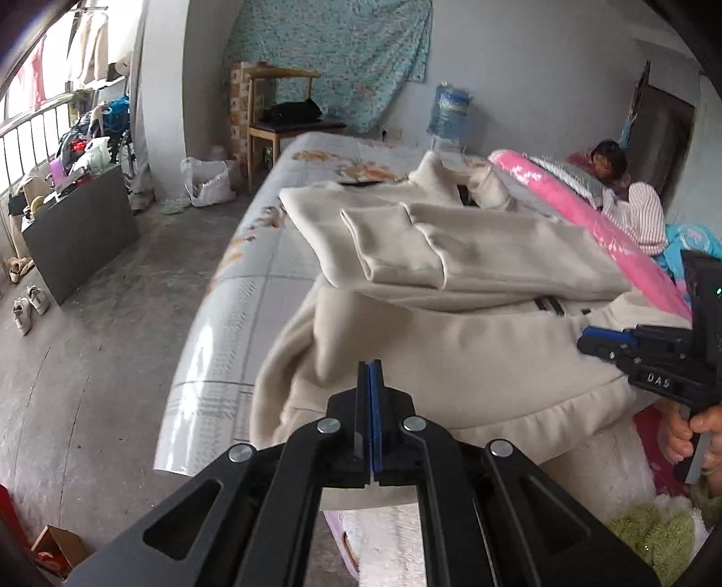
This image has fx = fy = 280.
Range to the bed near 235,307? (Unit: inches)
Roughly 7.6 inches from the viewpoint.

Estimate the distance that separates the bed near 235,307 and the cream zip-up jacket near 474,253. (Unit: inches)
Around 9.3 inches, point to point.

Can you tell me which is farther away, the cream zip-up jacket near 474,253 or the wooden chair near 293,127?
The wooden chair.

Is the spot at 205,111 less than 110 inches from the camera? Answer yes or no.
yes

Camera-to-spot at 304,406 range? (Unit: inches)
Depth: 5.0 inches.

